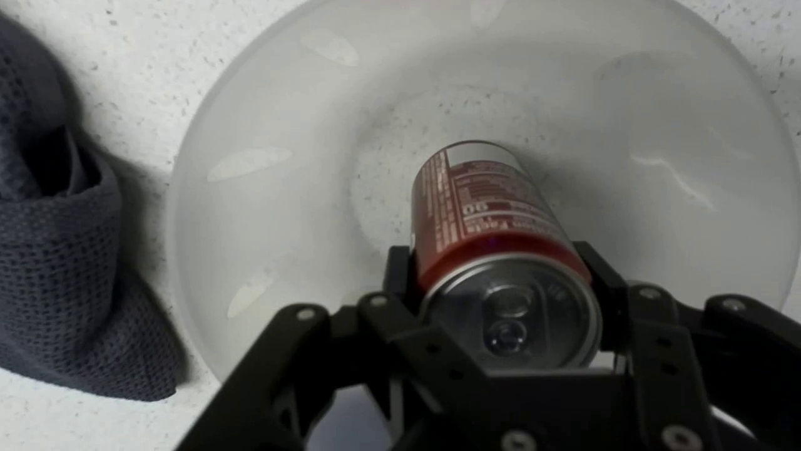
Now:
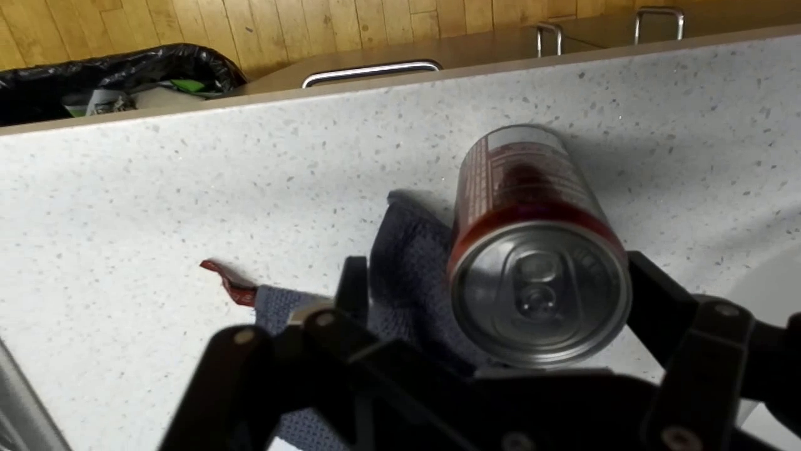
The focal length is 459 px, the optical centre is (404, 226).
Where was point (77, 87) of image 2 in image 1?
out of view
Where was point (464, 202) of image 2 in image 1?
moved
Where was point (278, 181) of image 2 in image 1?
out of view
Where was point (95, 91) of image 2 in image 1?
out of view
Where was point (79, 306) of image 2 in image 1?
out of view
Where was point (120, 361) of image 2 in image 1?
out of view
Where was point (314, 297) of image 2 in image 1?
out of view
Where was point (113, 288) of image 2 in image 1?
out of view
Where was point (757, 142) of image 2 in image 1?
out of view
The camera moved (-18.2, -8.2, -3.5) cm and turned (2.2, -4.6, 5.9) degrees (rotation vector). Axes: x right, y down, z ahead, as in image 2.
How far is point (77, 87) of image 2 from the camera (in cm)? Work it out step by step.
Same point in image 1: out of view, so can't triangulate
Estimated depth ≈ 65.0 cm
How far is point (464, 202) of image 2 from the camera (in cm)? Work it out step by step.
Same point in image 1: it moved, so can't triangulate
Estimated depth ≈ 16.5 cm
